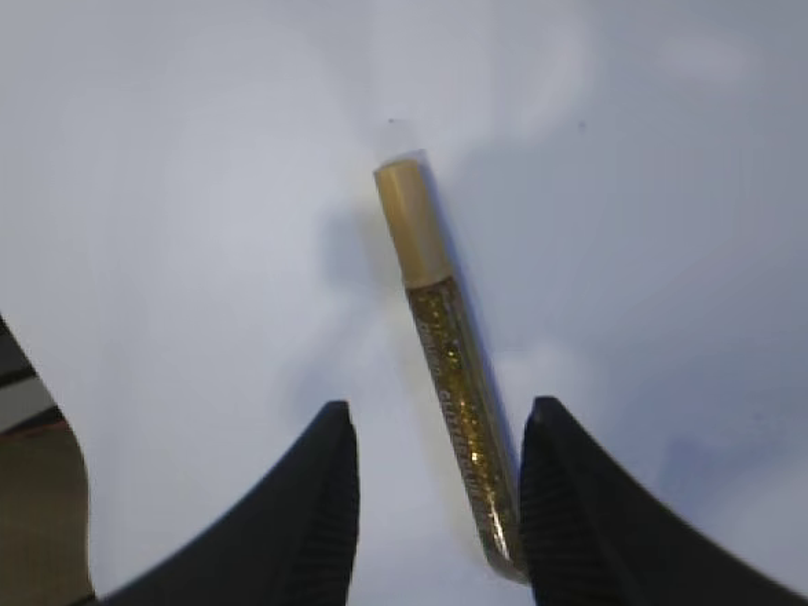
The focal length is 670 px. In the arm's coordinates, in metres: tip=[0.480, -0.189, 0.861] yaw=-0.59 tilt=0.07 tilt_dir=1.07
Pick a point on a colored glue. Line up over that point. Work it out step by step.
Colored glue: at (453, 372)
Spot straight below the gripper: (432, 299)
Offset right in the picture ≈ 0.005 m
Offset up in the picture ≈ -0.021 m
Picture right, in the arm's axes = (cos(yaw), sin(yaw)) = (cos(-0.59), sin(-0.59)) = (0.831, -0.556)
Picture up, in the arm's axes = (-sin(yaw), cos(yaw)) = (0.556, 0.831)
Move = offset right × picture right + offset up × picture up = 0.005 × (0.831, -0.556) + (-0.021) × (0.556, 0.831) = (-0.008, -0.020) m
New position = tip + move = (0.480, -0.189) + (-0.008, -0.020) = (0.472, -0.209) m
Length of the move = √((-0.008)² + (-0.020)²) = 0.022 m
Lined up before moving (within 0.02 m)? 0.022 ≥ 0.02, so no
